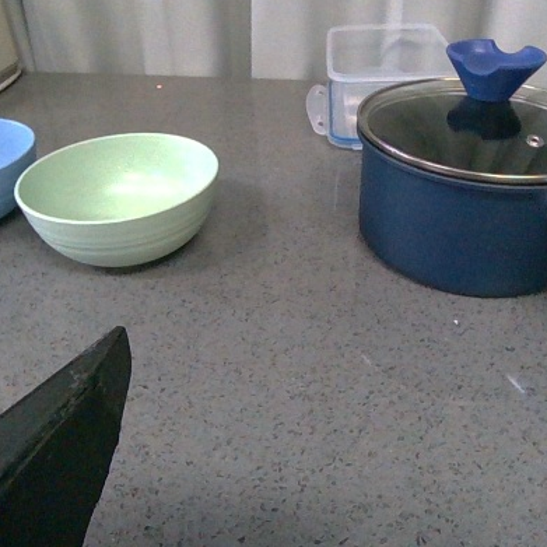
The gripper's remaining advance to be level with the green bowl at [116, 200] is 12.3 in.
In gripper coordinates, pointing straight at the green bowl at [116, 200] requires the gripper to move down.
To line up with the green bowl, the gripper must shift left.
